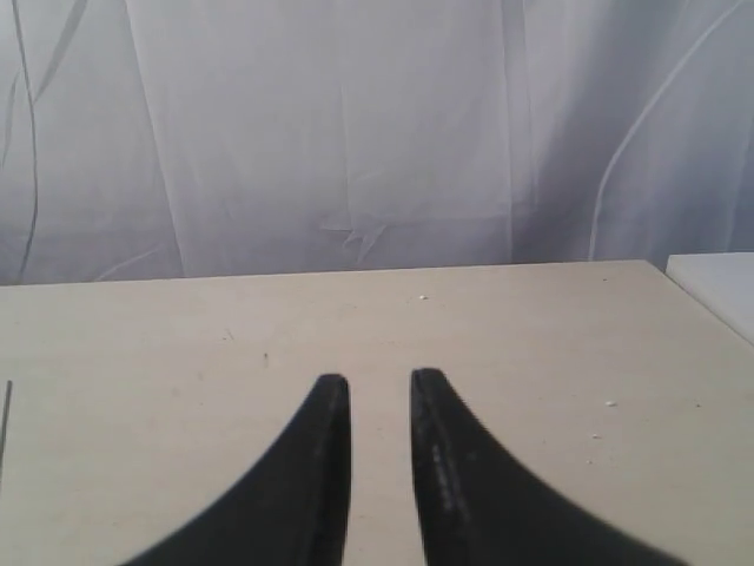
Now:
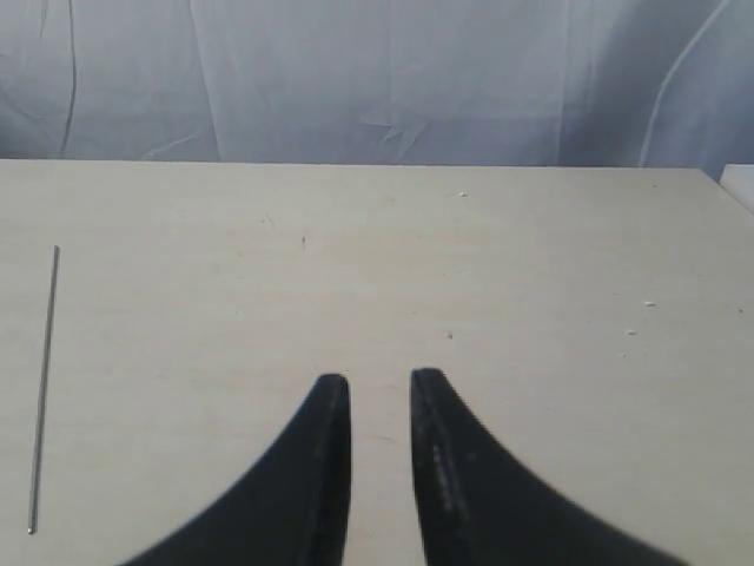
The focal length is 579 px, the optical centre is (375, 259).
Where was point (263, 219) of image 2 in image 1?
[225, 335]
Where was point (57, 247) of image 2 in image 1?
[10, 381]
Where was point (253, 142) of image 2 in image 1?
[216, 252]
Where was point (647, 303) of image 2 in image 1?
[607, 403]
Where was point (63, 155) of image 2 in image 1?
[21, 274]
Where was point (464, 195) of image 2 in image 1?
[425, 297]
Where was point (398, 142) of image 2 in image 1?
[359, 245]
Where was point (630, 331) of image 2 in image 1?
[594, 435]
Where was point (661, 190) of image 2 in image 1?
[611, 283]
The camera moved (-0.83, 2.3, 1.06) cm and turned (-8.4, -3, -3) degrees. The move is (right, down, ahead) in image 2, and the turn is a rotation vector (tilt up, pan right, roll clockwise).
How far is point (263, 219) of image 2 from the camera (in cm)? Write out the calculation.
Match in image 1: (225, 335)
Lens distortion: small
Without the rotation = (225, 335) rotated by (8.4, 3, 3) degrees = (256, 242)
Disparity in y = 242 − 219 = 23 px
Pixels from centre = 242 − 259 = -17 px
Depth = (focal length × move down − pixels from centre × move ahead) / disparity = (579 × 2.3 − (-17) × 1.06) / 23 = (1331.7 − (-18.02)) / 23 = 1349.72 / 23 = 58.7 cm
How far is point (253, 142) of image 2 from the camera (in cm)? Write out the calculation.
Match in image 1: (216, 252)
Lens distortion: small
Without the rotation = (216, 252) rotated by (8.4, 3, 3) degrees = (249, 159)
Disparity in y = 159 − 142 = 17 px
Pixels from centre = 159 − 259 = -100 px
Depth = (focal length × move down − pixels from centre × move ahead) / disparity = (579 × 2.3 − (-100) × 1.06) / 17 = (1331.7 − (-106)) / 17 = 1437.7 / 17 = 84.6 cm
